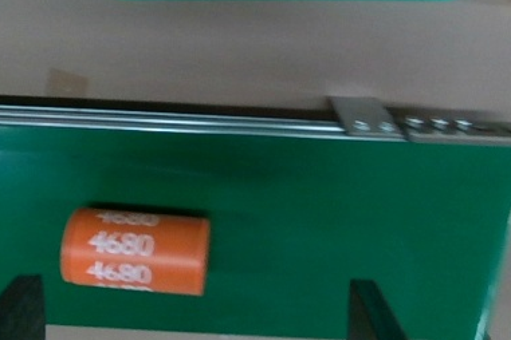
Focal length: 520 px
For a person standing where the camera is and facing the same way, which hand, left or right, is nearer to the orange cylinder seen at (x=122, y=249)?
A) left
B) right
A)
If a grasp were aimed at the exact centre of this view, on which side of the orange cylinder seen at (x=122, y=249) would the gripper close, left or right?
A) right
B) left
A)
